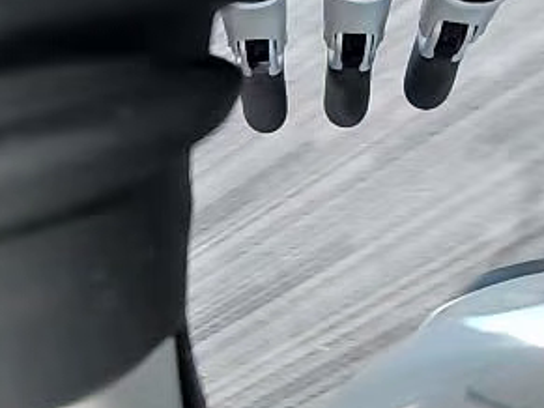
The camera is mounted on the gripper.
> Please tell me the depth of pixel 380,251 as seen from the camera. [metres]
That's 0.600 m.
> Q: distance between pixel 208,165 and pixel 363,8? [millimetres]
They're about 586 mm apart.
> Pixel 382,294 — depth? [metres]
Looks like 0.599 m.
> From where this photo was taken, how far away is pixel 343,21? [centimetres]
Roughly 13.9 cm from the viewpoint.
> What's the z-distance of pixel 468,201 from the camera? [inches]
Roughly 21.9 in.
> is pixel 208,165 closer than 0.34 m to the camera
No
